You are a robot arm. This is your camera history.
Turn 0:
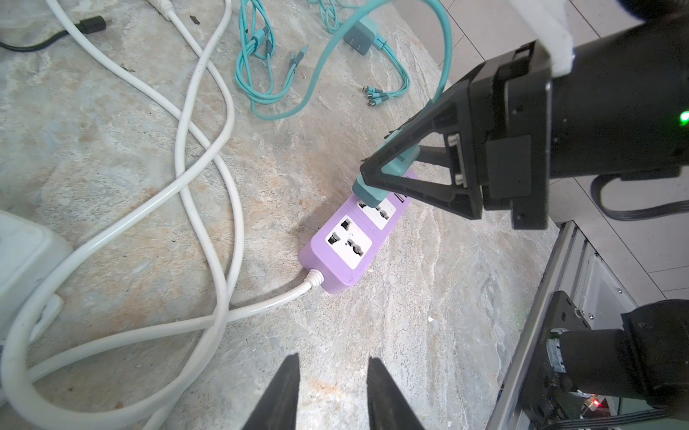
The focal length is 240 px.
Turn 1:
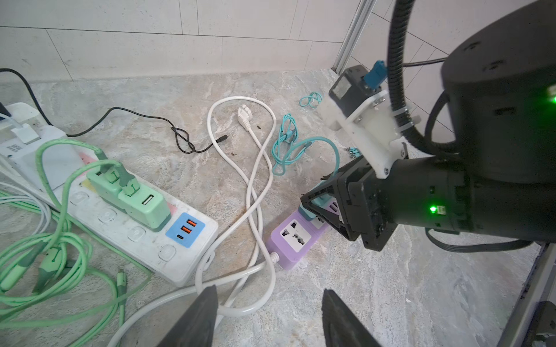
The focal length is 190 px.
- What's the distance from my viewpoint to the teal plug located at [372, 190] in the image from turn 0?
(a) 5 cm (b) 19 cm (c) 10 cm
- b
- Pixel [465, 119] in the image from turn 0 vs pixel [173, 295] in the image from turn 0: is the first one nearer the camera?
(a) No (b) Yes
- b
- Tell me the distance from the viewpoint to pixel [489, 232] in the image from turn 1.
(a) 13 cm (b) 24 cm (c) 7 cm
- a
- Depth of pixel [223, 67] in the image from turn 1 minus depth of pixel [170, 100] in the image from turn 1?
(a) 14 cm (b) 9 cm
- a
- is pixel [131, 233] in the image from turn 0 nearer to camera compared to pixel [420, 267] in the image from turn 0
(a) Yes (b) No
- a
